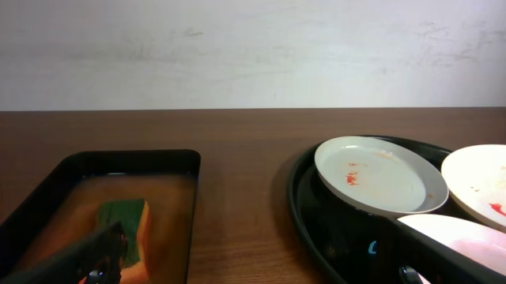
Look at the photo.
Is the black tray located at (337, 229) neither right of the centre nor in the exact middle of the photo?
no

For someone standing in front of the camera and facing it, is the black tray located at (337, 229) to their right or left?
left

